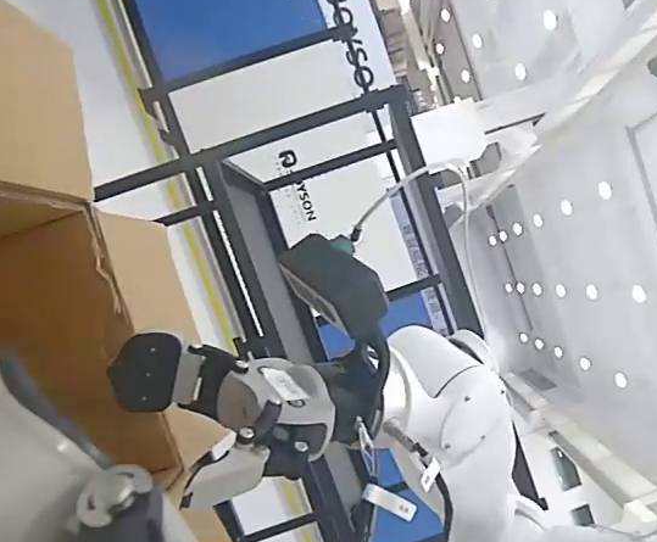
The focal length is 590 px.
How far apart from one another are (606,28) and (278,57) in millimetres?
2993

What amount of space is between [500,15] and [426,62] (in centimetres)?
89.6

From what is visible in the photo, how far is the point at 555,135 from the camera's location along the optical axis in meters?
5.850

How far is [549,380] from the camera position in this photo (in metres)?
6.351

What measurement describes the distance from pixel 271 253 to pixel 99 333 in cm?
78.9

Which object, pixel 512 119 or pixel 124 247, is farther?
pixel 512 119

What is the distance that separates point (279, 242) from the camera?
4.541 ft

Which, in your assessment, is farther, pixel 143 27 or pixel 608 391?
pixel 608 391

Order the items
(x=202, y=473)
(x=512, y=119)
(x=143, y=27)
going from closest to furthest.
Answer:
(x=202, y=473), (x=143, y=27), (x=512, y=119)

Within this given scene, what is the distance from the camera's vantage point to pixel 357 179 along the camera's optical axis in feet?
10.813

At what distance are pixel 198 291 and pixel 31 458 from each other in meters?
3.157

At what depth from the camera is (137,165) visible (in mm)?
3046

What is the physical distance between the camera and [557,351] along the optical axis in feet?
20.761

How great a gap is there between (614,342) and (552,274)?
1.035 m

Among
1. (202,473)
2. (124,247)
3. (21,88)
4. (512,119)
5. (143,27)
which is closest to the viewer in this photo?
(202,473)

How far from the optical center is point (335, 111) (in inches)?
40.54

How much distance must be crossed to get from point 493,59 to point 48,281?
6303 millimetres

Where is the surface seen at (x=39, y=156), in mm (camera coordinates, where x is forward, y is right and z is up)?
(443, -192, 76)

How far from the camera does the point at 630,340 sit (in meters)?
5.745

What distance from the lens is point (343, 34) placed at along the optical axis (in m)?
3.328

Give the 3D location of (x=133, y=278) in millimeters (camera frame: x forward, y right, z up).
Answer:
(536, -163, -7)

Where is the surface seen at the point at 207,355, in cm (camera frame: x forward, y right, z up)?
(40.3, -7.8, -5.6)
